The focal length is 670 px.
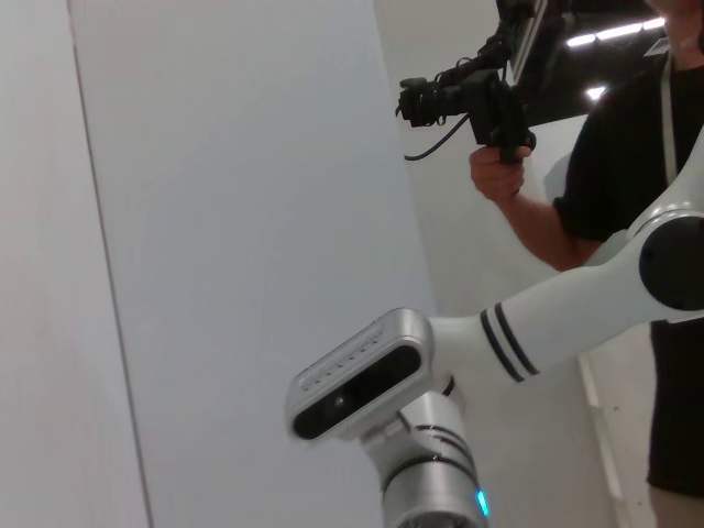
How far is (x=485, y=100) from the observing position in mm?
781

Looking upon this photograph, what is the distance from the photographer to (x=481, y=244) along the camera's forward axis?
63.90 inches

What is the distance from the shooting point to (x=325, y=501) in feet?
2.40

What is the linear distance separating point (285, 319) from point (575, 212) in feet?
1.50

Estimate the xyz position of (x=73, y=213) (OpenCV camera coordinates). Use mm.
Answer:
(-287, -56, 715)

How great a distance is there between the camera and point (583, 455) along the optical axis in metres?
1.60

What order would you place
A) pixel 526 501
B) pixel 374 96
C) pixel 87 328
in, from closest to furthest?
pixel 87 328, pixel 374 96, pixel 526 501

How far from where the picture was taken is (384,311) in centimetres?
77.1

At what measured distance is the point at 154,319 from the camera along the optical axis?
754 mm

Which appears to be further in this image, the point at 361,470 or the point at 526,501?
the point at 526,501

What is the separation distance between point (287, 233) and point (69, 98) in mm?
289

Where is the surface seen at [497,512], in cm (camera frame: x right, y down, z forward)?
(35.3, 56.7, 156.0)

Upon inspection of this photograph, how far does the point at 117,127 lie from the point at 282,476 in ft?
1.45

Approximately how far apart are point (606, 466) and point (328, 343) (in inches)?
44.94

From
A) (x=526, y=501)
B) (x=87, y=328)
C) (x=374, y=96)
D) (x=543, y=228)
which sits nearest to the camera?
(x=87, y=328)

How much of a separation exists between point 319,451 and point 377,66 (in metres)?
0.46

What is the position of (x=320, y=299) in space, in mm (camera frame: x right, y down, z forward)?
(-28, 38, 767)

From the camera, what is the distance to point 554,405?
1.62 m

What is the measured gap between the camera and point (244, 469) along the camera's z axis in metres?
0.73

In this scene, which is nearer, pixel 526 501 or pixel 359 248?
pixel 359 248

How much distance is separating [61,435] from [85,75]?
42.5 cm

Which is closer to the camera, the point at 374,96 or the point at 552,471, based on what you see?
the point at 374,96

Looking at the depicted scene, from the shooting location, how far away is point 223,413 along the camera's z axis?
741mm
